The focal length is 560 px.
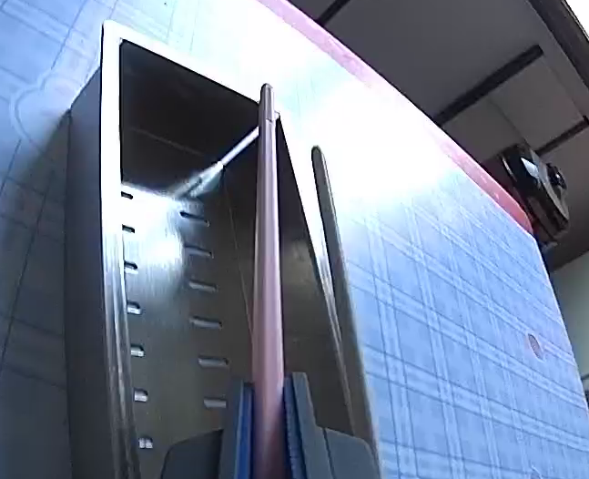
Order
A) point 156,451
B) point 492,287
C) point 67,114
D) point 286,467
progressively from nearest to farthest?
point 286,467, point 156,451, point 67,114, point 492,287

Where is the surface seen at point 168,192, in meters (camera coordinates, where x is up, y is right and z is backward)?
(0.020, -0.052, -0.231)

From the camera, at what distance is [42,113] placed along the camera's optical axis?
202 millimetres

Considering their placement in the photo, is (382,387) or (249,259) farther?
(382,387)

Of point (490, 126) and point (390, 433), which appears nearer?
point (390, 433)

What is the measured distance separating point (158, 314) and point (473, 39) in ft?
4.317

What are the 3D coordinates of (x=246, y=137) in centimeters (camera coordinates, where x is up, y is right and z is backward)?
(4.7, -2.2, -25.6)

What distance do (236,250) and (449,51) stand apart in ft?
4.101

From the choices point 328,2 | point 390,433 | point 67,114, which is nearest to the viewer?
point 67,114

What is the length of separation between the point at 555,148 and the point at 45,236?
1692 mm

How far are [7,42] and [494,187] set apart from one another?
21.92 inches

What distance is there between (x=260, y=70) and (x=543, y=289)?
42.1cm

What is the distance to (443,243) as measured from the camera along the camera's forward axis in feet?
1.404

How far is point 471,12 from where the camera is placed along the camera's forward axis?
1.229 meters

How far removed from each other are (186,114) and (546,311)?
1.563ft

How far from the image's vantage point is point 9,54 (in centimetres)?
20.2

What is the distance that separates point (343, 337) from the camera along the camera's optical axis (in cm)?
19.8

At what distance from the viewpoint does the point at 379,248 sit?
0.346 metres

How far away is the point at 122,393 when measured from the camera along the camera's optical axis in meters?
0.126

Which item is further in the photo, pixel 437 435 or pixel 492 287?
pixel 492 287

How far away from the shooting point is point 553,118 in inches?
59.28

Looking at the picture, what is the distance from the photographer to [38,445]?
0.460 feet

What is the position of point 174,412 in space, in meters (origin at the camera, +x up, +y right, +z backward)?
(-0.058, -0.040, -0.180)
